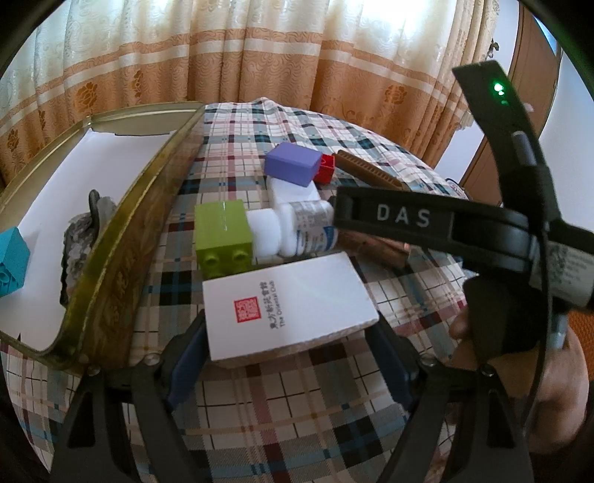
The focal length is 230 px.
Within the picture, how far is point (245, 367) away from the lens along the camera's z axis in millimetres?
104

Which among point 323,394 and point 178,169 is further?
point 178,169

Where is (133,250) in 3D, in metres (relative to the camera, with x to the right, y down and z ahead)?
(-0.084, -0.002, 0.101)

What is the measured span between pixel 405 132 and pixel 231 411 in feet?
2.765

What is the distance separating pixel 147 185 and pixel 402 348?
0.154m

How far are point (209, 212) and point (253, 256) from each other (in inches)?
1.48

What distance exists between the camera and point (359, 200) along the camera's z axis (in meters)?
0.092

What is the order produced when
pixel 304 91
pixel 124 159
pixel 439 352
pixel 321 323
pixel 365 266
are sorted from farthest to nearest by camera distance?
1. pixel 304 91
2. pixel 124 159
3. pixel 365 266
4. pixel 439 352
5. pixel 321 323

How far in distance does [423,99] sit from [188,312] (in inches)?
32.40

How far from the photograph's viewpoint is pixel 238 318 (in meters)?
0.093

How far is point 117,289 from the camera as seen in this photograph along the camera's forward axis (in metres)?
0.084

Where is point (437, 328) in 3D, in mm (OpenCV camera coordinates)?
(105, 53, 131)

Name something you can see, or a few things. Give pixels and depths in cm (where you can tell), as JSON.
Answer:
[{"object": "tin", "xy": [123, 237], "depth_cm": 8.8}, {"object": "white box", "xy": [287, 303], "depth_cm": 9.9}, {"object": "teal brick", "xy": [13, 260]}]

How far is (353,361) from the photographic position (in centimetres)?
11.4

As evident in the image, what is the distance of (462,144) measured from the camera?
0.836 meters

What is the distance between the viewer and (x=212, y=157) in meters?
0.230

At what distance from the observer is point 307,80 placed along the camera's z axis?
1.430 ft

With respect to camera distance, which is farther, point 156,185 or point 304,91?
point 304,91
